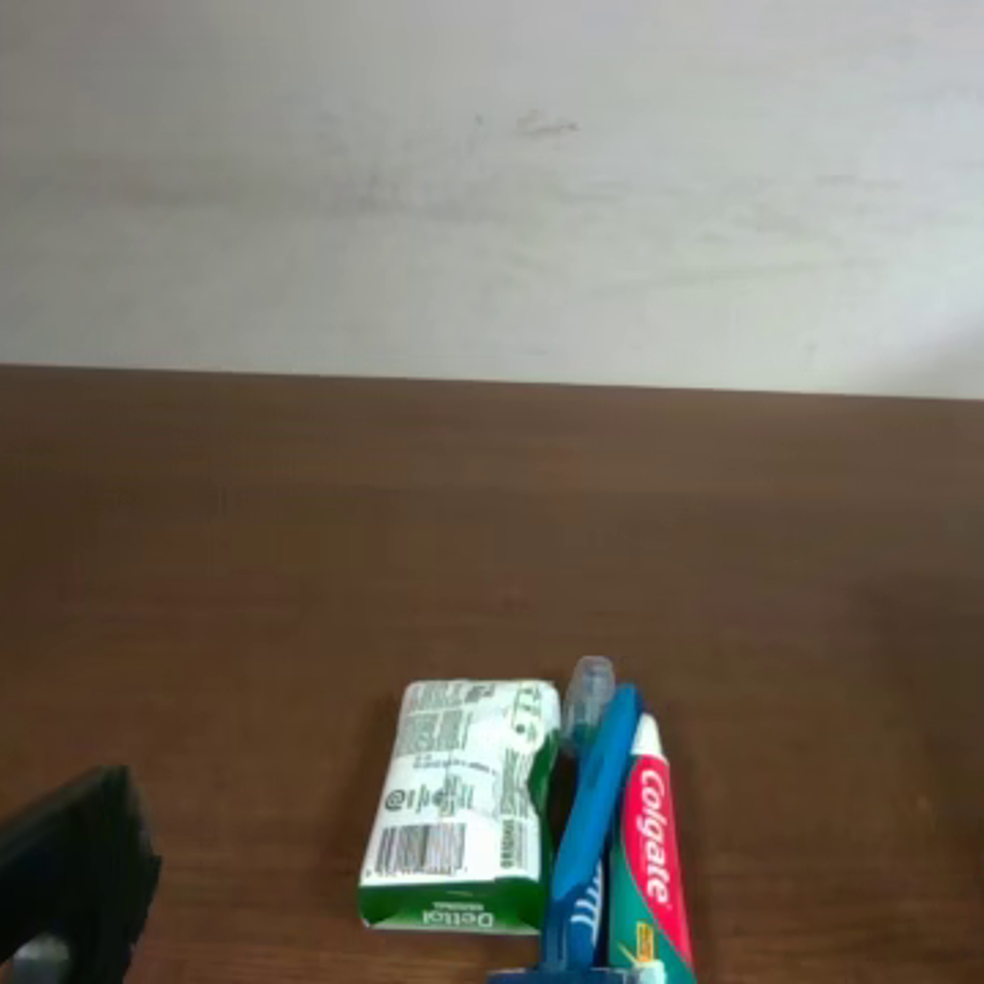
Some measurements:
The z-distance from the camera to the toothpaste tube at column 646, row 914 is 250 millimetres.
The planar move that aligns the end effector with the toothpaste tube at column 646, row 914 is 17 millimetres right and 144 millimetres down.
